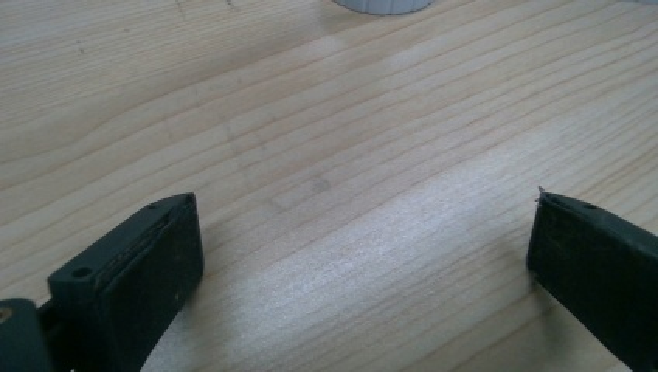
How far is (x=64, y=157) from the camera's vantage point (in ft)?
0.363

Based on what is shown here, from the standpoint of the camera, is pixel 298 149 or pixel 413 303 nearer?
pixel 413 303

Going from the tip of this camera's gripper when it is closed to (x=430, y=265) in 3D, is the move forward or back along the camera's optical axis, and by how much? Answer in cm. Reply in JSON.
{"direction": "back", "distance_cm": 1.8}

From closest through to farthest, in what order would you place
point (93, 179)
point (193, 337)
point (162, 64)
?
point (193, 337), point (93, 179), point (162, 64)

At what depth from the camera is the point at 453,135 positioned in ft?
0.380

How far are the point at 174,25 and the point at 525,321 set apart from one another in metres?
0.164

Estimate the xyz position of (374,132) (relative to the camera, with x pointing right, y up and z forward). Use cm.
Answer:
(1.6, 1.9, 11.6)

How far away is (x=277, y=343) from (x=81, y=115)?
0.343 feet

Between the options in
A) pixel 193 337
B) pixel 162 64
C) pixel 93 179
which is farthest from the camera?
pixel 162 64

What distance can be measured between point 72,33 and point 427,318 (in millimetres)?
171

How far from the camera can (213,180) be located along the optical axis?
0.351ft

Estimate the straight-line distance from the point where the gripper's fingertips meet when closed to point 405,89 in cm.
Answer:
4.9

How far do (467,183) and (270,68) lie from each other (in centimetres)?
8.3

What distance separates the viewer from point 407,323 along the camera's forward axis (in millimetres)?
88

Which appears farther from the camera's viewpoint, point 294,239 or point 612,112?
point 612,112

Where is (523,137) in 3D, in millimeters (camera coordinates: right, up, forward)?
(67, 17, 116)

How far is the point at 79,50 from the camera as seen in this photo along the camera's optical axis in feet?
0.437

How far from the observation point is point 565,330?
0.288ft

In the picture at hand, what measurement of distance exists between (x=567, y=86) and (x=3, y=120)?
20.5 cm

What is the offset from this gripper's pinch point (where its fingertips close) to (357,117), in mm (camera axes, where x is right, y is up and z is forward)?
(0, 32, 5)

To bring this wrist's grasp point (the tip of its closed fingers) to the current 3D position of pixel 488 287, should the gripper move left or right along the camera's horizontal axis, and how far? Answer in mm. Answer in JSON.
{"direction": "right", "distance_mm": 34}

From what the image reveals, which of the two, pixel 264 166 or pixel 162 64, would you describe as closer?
pixel 264 166

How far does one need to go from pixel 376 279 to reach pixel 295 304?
0.91 inches

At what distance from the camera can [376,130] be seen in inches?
4.57

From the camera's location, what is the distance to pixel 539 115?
12.0 cm

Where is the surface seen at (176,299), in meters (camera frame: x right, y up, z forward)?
(-0.034, -0.025, 0.073)

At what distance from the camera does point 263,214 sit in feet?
0.334
